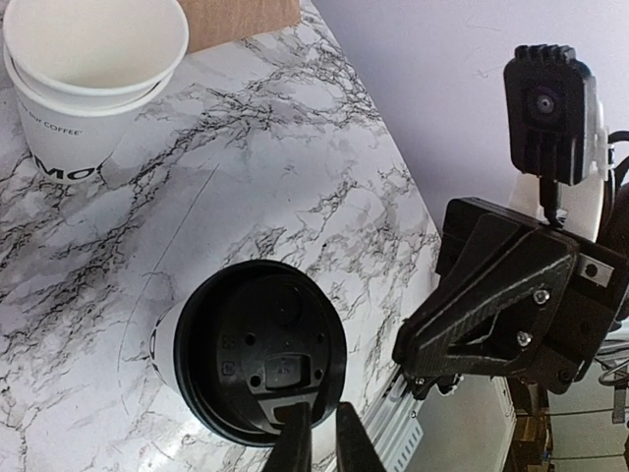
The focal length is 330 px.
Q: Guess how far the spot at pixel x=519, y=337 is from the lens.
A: Around 0.120 meters.
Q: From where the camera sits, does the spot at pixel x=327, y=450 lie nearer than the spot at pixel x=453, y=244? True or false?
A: False.
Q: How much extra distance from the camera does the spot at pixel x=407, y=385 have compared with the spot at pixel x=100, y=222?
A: Around 0.200 meters.
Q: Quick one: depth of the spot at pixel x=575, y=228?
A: Around 0.127 meters.
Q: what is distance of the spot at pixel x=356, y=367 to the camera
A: Around 0.336 meters.
